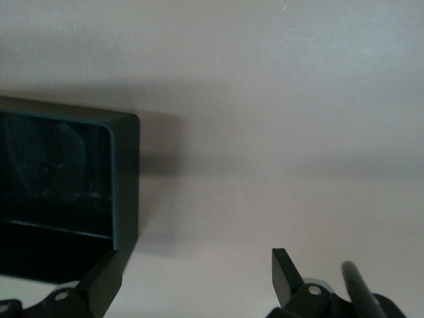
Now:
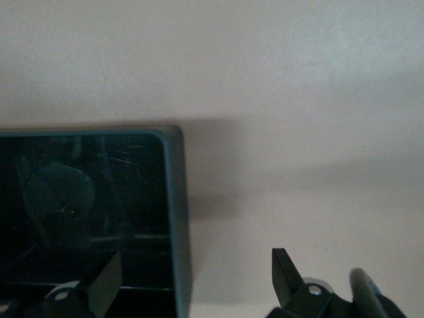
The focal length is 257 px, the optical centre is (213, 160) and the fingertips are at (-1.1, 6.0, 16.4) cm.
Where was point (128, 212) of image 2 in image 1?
[92, 176]
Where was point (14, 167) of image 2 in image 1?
[3, 127]
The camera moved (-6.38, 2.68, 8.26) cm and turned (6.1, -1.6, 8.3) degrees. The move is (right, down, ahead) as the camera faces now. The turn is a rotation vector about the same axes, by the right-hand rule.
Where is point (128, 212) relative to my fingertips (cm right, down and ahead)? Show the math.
Match in image 1: (92, 176)
Lens distortion: small
With the camera's turn undone = (92, 176) rotated by (-6.1, 1.6, -8.3) degrees = (104, 220)
Disparity in x = 104 - 128 = -24 px
Pixels from centre = 104 - 213 = -109 px
Depth = (focal length * move right - pixels from centre * move ahead) / disparity = (257 * (-6.38) - (-109) * 8.26) / (-24) = (-1639.66 - (-900.34)) / (-24) = -739.32 / (-24) = 30.8 cm
Right of the camera ~ -10.3 cm
Down from the camera ~ 6.4 cm
From the fingertips = (right, down, depth) - fingertips = (-10.3, 6.4, 30.8) - (-1.1, 6.0, 16.4) = (-9.2, 0.4, 14.4) cm
If I closed now, would that point be between the fingertips? no
